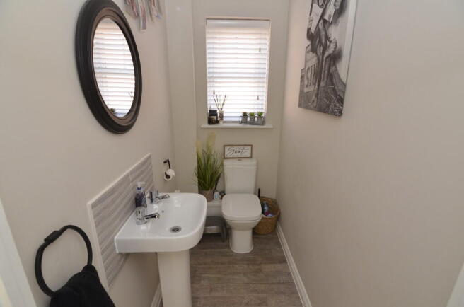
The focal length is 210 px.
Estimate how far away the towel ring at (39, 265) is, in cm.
61.4
